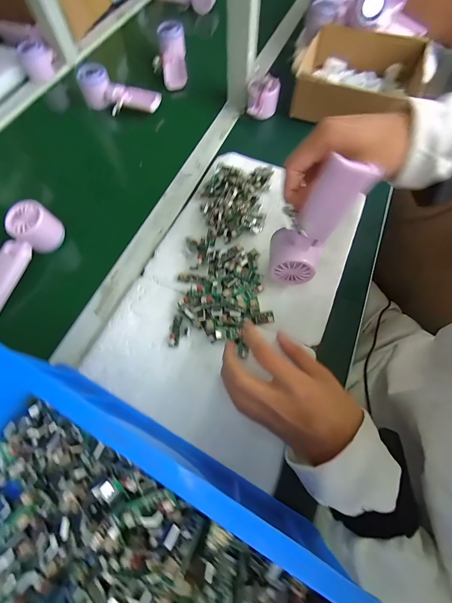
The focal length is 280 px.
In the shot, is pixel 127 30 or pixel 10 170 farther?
pixel 127 30

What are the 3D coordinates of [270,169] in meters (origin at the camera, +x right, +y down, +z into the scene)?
(0.069, -0.207, 0.436)

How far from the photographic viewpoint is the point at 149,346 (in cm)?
34.5

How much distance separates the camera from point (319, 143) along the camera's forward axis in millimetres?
262

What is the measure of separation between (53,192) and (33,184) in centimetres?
4.6

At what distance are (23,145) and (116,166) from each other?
214 millimetres

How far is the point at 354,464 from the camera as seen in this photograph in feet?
0.795

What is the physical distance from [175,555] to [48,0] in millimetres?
887

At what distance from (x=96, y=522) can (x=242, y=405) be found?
0.146 m

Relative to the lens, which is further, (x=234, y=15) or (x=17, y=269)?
(x=234, y=15)

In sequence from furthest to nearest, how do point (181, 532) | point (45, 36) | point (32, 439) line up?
1. point (45, 36)
2. point (32, 439)
3. point (181, 532)

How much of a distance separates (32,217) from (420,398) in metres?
0.517

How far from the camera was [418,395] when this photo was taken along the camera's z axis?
315 mm

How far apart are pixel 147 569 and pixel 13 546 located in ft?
0.461

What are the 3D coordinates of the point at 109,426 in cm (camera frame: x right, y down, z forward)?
(-8.3, 8.8, 20.2)

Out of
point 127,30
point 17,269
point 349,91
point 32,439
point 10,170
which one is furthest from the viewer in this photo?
point 127,30

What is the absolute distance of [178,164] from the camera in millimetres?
705

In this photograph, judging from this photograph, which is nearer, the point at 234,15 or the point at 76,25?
the point at 234,15

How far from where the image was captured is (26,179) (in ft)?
2.251

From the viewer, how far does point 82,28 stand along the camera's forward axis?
70.0 centimetres

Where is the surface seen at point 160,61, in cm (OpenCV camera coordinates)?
(-14.1, -51.0, 57.3)

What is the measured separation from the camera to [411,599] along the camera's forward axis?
22.8cm

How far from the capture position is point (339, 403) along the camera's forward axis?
26.2cm
